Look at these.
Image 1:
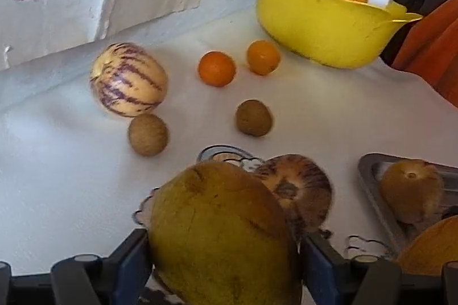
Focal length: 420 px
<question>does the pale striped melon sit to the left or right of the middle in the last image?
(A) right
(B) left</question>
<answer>B</answer>
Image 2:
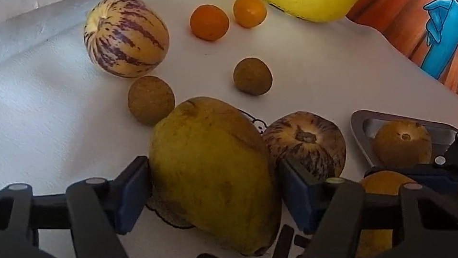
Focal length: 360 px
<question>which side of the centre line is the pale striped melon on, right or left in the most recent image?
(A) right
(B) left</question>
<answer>B</answer>
